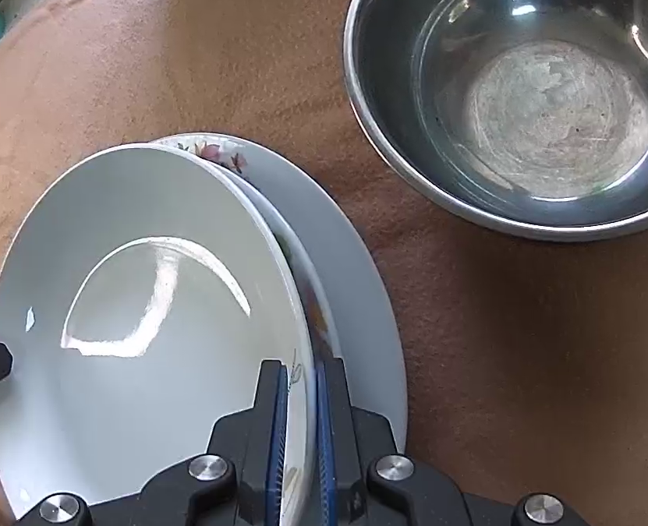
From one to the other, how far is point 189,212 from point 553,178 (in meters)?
0.122

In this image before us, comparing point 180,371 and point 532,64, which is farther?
point 180,371

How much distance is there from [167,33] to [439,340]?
0.690 ft

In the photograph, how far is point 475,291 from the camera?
15.4cm

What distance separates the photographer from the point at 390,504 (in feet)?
0.242

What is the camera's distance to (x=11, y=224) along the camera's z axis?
284 millimetres

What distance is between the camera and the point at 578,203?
0.415ft

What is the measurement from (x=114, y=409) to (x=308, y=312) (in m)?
0.106

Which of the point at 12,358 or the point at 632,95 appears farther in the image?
the point at 12,358

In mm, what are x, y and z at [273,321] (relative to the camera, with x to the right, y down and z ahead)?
(-15, 18, 146)

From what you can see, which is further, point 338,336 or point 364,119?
point 338,336

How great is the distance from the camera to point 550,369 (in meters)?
0.140

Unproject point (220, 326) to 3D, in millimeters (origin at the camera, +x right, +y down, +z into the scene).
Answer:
(-35, 22, 160)

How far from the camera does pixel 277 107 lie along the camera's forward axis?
197 millimetres

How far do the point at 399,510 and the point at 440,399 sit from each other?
0.284 ft

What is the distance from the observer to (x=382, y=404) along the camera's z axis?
0.134 m

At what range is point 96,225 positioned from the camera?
185 mm

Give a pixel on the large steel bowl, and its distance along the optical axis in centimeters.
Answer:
(548,75), 14.1 centimeters
